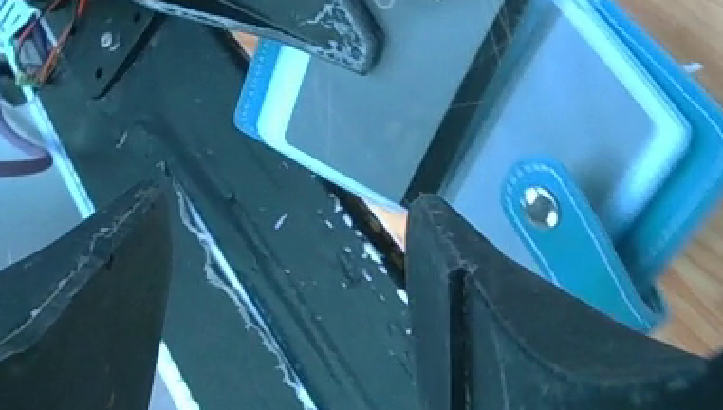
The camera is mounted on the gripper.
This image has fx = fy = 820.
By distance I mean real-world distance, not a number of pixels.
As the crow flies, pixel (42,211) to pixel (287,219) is 19cm.
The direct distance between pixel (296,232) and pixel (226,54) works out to 10cm.
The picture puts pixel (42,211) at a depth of 47cm.
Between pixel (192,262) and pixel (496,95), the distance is 21cm.
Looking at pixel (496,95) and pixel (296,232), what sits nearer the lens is pixel (496,95).
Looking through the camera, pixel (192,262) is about 39cm away.
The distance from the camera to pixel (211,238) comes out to 39cm.
